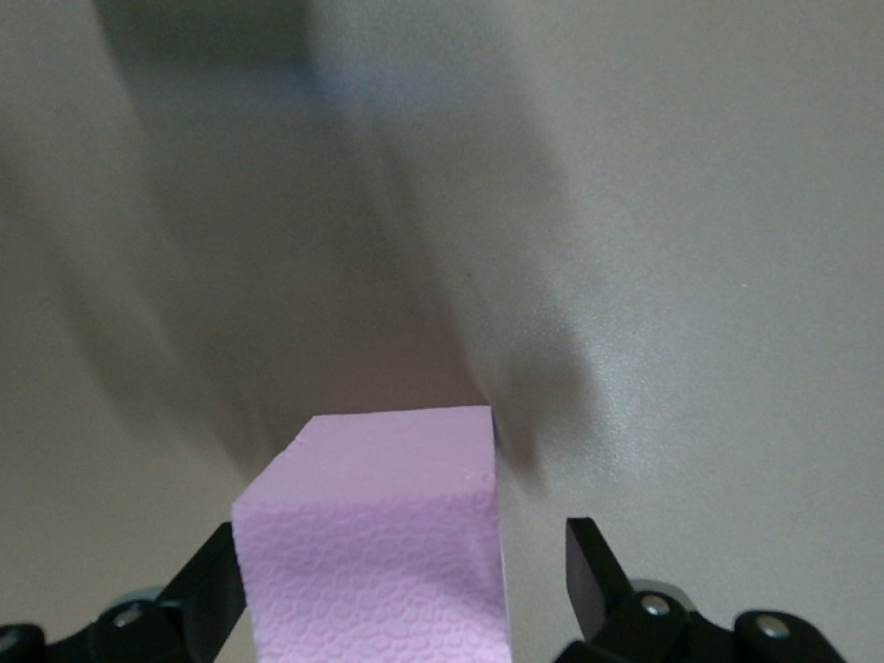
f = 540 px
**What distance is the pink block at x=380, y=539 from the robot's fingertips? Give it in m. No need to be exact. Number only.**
0.05

